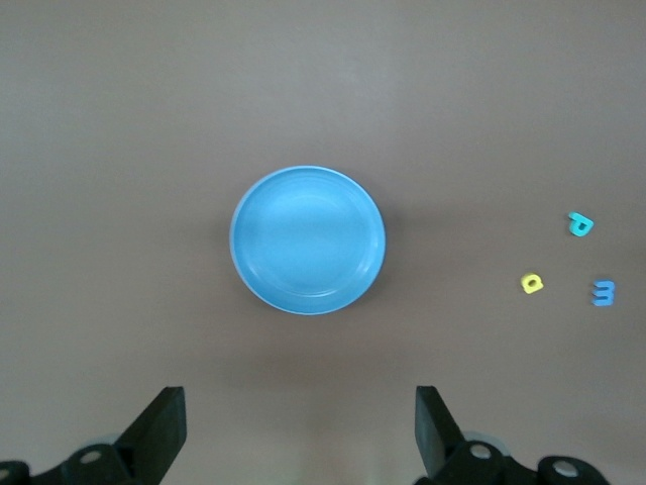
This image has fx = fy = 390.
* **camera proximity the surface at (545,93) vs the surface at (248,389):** surface at (545,93)
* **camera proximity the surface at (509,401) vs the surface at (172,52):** surface at (172,52)
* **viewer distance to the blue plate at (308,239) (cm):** 51.8
